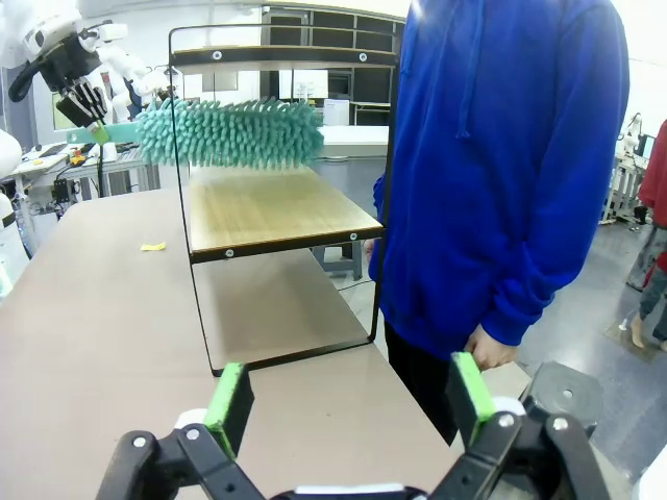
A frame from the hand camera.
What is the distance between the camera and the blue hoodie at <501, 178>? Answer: ~43.0 centimetres
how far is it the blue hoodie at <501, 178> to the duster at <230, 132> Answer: ~37.9 centimetres
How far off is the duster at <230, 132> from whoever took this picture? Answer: ~51.4 centimetres
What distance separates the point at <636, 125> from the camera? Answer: ~330.5 centimetres
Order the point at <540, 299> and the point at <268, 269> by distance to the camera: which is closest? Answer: the point at <540, 299>
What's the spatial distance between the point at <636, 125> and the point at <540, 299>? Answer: ~478.2 centimetres
